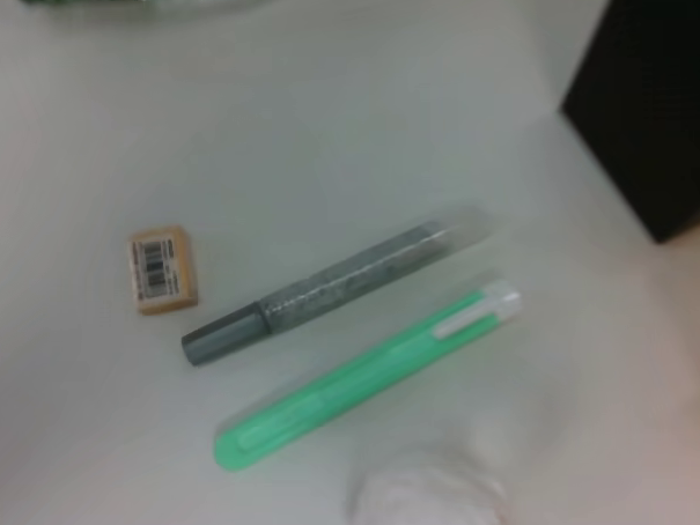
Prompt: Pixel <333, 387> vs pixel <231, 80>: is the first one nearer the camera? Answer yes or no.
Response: Yes.

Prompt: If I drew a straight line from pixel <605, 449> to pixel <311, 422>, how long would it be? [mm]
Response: Approx. 109 mm.

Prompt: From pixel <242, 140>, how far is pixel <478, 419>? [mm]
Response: Approx. 153 mm.

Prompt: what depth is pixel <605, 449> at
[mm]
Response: Approx. 260 mm.

